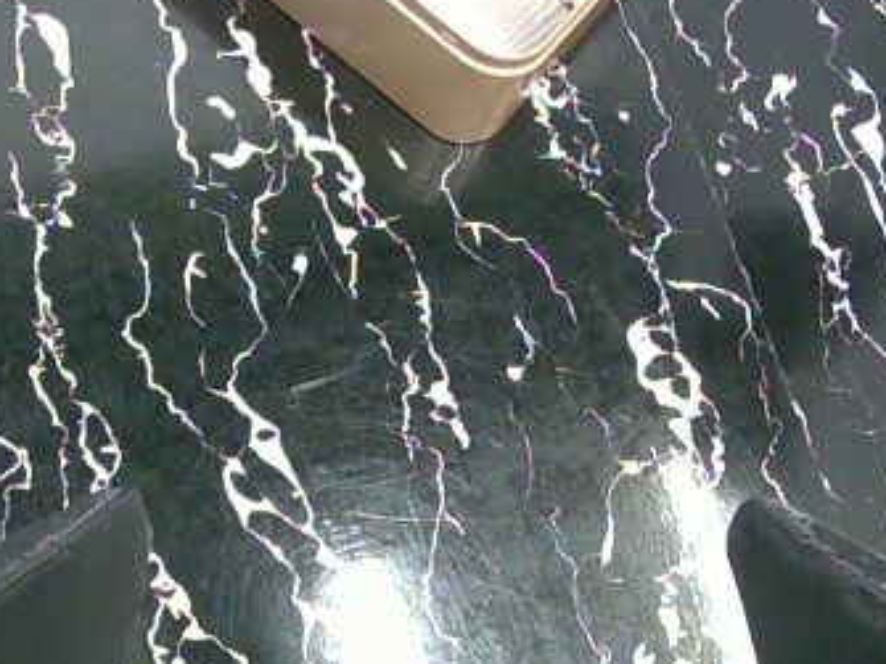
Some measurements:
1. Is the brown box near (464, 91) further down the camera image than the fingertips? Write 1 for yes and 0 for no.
0
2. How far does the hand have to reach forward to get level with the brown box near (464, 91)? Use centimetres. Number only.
24.4
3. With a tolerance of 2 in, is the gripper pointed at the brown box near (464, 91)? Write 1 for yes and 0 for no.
0
